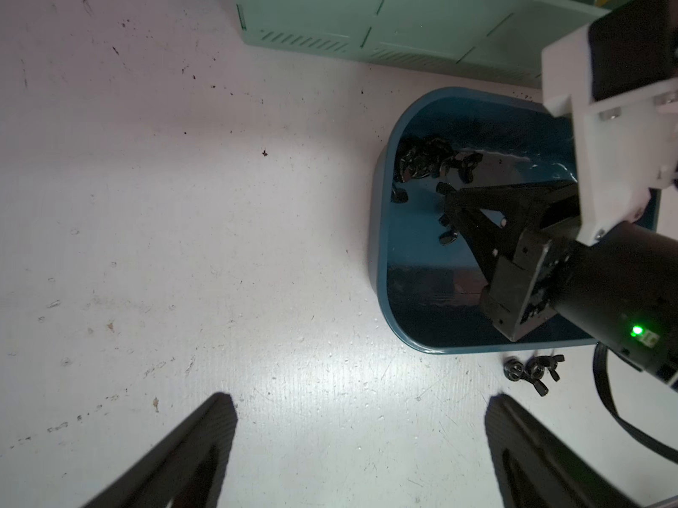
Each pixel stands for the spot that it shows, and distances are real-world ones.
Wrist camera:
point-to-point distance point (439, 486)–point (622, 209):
289 millimetres.
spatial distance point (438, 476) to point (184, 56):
404 millimetres.
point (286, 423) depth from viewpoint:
245 millimetres.
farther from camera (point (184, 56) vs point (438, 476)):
Point (438, 476).
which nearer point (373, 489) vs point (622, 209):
Point (622, 209).
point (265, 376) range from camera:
237 millimetres.
